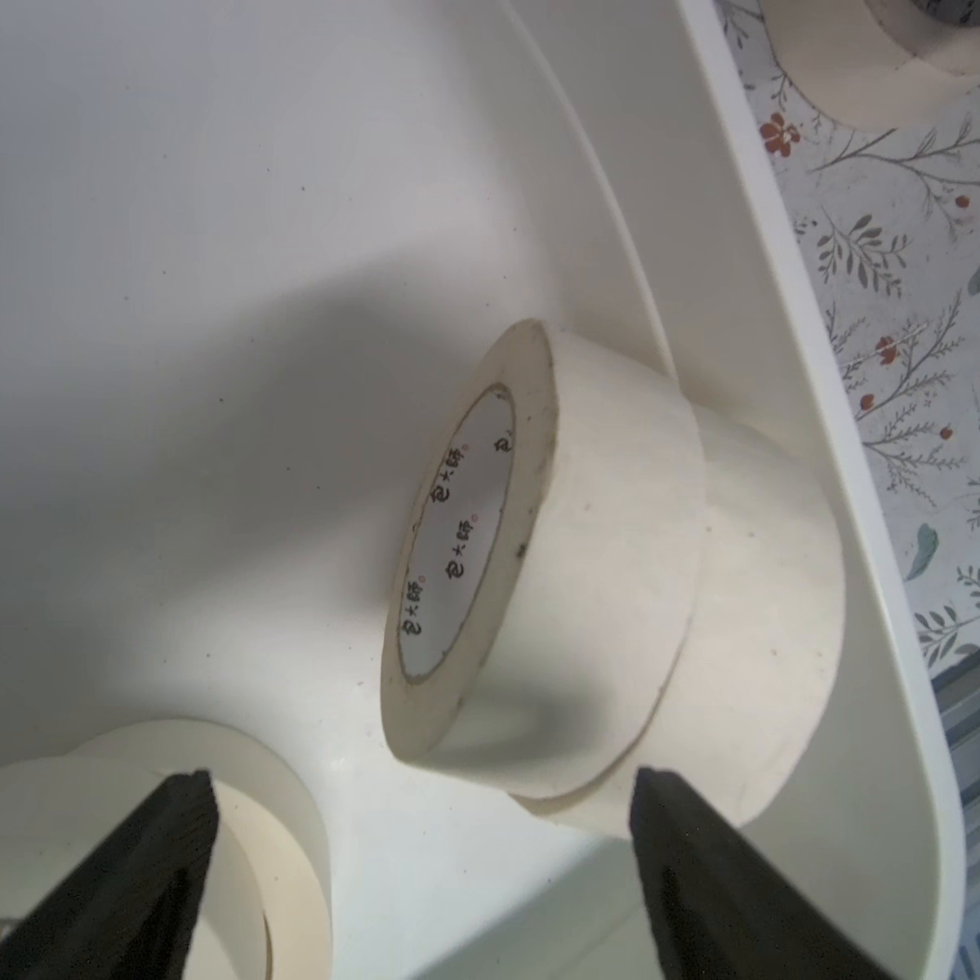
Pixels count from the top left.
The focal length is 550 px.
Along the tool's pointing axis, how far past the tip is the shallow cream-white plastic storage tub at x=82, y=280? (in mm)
137 mm
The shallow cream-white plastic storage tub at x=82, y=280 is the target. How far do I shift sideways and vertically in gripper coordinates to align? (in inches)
Left by 4.5 in, then up by 2.5 in
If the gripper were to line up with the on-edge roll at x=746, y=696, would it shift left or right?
Right
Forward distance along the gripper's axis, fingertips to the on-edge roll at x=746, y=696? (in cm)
1.5 cm
